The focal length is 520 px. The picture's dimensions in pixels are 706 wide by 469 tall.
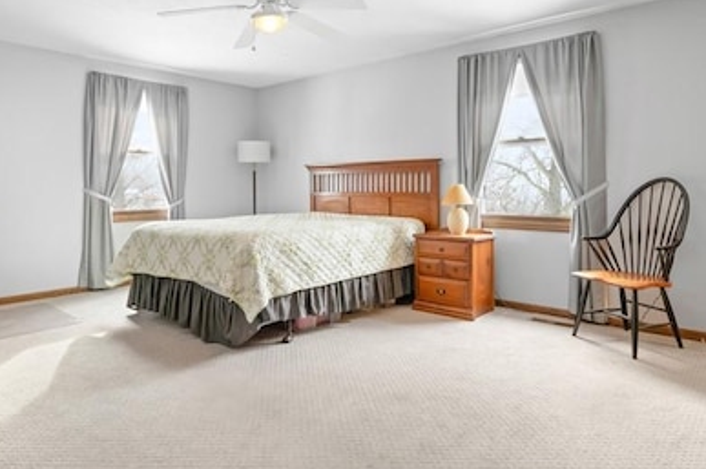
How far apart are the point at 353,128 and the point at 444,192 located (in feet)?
4.65

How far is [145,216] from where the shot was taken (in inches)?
233

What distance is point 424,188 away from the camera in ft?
17.0

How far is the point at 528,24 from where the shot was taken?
434cm

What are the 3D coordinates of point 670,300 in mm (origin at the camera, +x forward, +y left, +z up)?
(3901, -2333, -472)

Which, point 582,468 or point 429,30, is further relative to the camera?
point 429,30

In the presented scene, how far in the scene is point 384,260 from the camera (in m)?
4.56

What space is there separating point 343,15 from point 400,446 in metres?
3.25

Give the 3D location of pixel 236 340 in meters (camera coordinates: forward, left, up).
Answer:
(3.55, 0.78, -0.70)

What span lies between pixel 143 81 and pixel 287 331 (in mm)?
3573

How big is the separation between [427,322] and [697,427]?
2.12 metres

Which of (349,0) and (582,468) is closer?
(582,468)

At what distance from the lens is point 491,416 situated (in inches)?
99.8

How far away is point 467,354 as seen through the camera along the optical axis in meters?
3.47

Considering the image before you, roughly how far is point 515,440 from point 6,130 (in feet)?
16.4

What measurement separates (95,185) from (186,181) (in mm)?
1111

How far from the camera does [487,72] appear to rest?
4.68 m

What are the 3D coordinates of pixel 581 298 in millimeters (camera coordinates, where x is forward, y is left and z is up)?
(3817, -1644, -450)

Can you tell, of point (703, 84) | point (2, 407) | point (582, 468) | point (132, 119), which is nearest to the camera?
point (582, 468)

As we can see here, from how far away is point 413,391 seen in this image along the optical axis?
2848 mm

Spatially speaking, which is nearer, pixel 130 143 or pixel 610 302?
pixel 610 302

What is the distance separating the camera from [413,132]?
17.5 ft

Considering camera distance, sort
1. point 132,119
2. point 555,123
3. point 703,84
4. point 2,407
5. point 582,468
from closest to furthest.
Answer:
1. point 582,468
2. point 2,407
3. point 703,84
4. point 555,123
5. point 132,119
